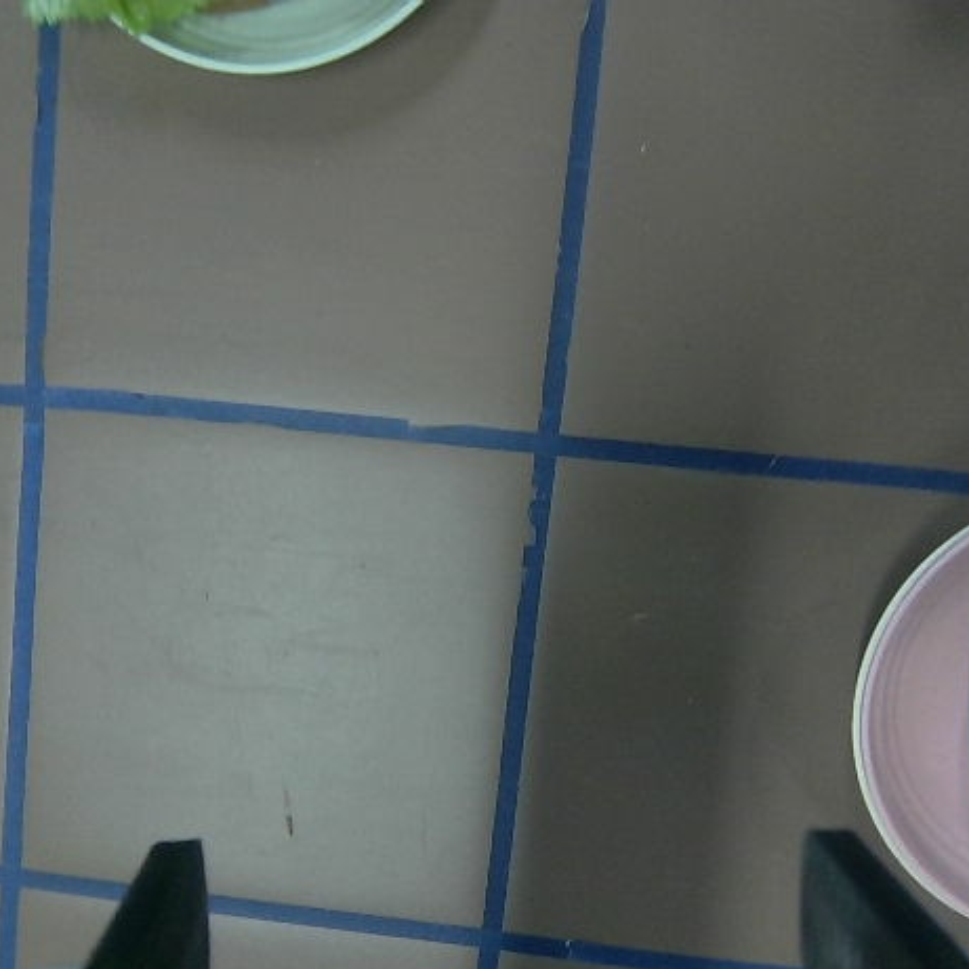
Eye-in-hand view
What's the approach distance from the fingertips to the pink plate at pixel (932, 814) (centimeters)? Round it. ~27 centimeters
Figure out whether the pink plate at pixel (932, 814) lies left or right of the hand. right
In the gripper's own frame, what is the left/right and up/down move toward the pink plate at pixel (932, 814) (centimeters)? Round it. right: 22 centimeters and down: 11 centimeters
